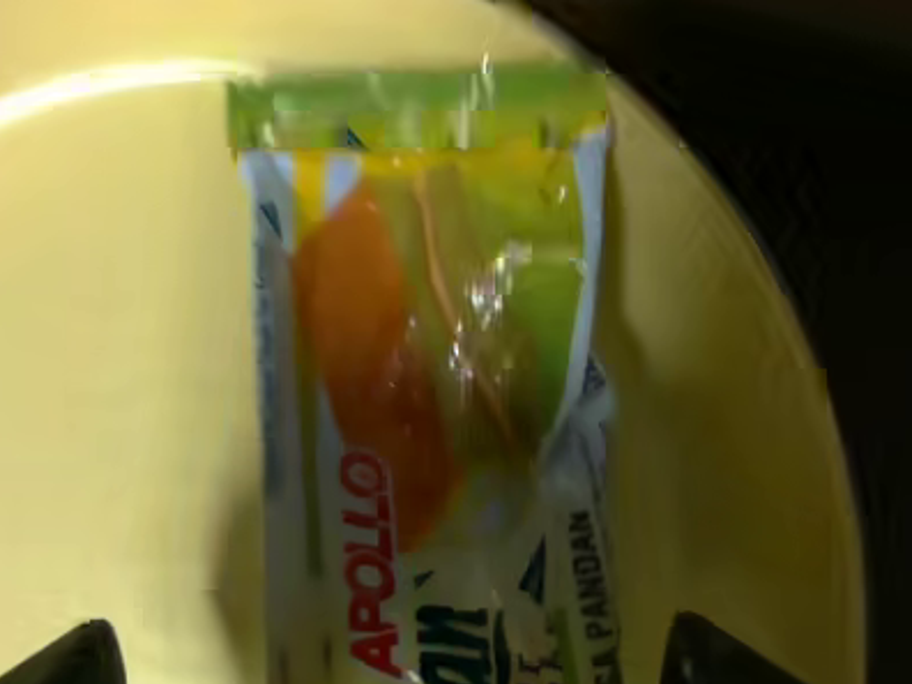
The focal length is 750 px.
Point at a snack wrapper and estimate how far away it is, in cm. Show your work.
Pixel: (505, 636)
Endpoints: (266, 458), (604, 443)
Span in pixels = sqrt((604 - 266)^2 + (458 - 443)^2) = 338 px
Physical span ≈ 5.0 cm
Distance from the camera = focal length * physical span / span in pixels = 750 * 5.0 / 338 = 11.1 cm
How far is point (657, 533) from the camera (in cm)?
10.6
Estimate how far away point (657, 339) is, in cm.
10.3
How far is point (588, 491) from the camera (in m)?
0.105
